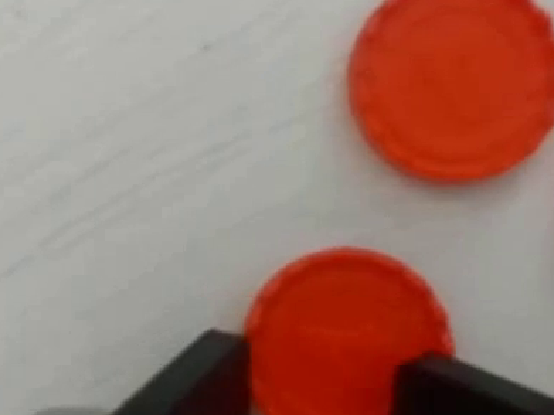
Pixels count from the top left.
Prompt: Looking at this photo, what's the depth of the orange discs at pixel [456, 78]? Roughly is fine. Tell me briefly.
Response: Roughly 6 inches from the viewpoint.

Prompt: What is the distance between the camera and the spot at [421, 37]? Roughly is fine. Tell me briefly.
Response: Looks like 6 inches.

Prompt: depth of the spot at [498, 240]
Roughly is fine. Tell me briefly.
Response: About 7 inches from the camera.

Prompt: What is the depth value of the spot at [485, 363]? Roughly is fine. Answer in a sentence.
Response: It's roughly 6 inches from the lens.

Prompt: How far is the spot at [495, 157] from me, looking through this camera? Roughly is fine. Tell me briefly.
Response: 6 inches or so.

